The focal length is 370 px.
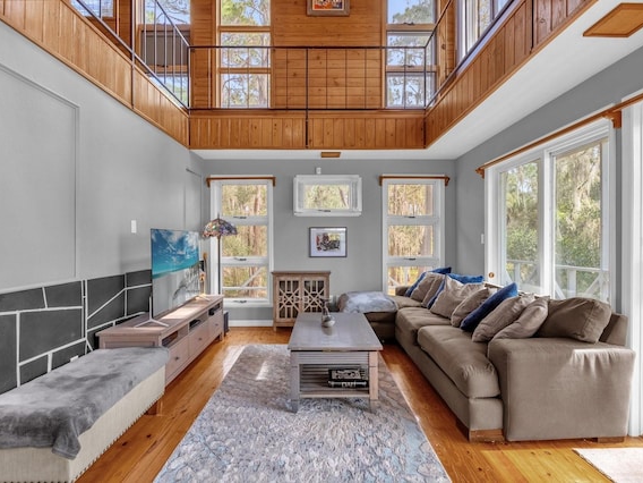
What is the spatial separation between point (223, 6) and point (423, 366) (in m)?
5.39

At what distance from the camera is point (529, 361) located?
217 centimetres

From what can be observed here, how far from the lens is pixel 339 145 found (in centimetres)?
459

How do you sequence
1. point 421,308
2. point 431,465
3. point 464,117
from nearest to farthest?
point 431,465 → point 464,117 → point 421,308

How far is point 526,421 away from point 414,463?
29.5 inches

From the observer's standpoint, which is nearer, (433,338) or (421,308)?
(433,338)

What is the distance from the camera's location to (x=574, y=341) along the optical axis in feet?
7.50

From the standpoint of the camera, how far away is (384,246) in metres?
5.22

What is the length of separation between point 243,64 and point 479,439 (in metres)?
5.20

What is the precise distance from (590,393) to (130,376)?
8.94 ft

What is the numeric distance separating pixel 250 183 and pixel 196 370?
2698 millimetres

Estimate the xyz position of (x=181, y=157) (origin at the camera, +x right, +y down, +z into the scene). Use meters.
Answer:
(-1.68, -1.01, 4.42)

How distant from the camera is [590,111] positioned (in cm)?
263

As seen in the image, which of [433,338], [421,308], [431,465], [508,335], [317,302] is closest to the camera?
[431,465]

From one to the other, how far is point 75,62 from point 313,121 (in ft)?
8.53

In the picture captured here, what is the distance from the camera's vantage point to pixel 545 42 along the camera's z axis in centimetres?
216

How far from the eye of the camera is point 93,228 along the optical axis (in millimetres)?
2701

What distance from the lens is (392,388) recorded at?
2992 mm

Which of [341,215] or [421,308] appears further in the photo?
[341,215]

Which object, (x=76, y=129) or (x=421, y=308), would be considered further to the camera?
(x=421, y=308)

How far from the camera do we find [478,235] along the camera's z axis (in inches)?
178

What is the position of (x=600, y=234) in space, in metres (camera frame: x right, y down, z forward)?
(2.05, -0.05, 2.70)

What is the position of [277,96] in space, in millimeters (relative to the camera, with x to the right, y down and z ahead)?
(-615, -2034, 5187)
